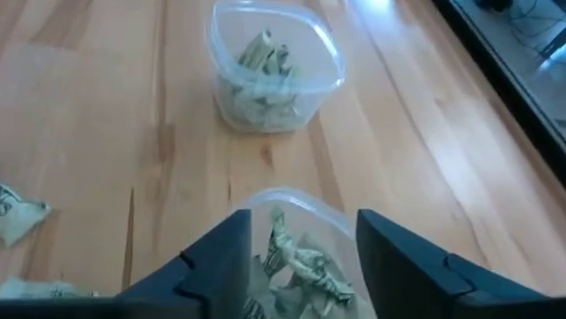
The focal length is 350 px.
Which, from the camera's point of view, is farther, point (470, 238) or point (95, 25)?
point (95, 25)

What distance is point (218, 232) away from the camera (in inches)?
3.42

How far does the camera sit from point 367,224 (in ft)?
0.33

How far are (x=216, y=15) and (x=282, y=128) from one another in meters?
0.09

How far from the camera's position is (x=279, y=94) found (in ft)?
0.68

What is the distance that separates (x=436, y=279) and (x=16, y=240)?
0.18 m

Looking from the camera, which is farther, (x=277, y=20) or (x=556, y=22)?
(x=556, y=22)

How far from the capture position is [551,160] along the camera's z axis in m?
0.33

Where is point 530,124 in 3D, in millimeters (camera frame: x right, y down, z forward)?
(245, -35, 352)

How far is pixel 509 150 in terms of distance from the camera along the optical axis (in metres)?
0.33

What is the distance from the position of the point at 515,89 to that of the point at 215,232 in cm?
39.6

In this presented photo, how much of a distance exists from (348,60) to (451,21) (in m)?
0.21

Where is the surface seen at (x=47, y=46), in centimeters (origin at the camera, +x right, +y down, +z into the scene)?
(-16.4, -7.9, 24.4)

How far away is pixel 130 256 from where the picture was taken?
175mm

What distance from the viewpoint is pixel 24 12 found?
25.7 cm

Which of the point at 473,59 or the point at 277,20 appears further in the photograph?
the point at 473,59

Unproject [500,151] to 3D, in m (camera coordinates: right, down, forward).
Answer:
(0.198, -0.007, 0.323)

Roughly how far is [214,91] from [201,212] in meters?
0.10

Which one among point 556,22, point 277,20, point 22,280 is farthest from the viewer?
point 556,22

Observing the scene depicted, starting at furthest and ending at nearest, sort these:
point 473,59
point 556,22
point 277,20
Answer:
point 556,22, point 473,59, point 277,20

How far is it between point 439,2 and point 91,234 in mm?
503

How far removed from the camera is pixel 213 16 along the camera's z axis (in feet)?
0.74

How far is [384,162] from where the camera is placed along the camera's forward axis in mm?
271
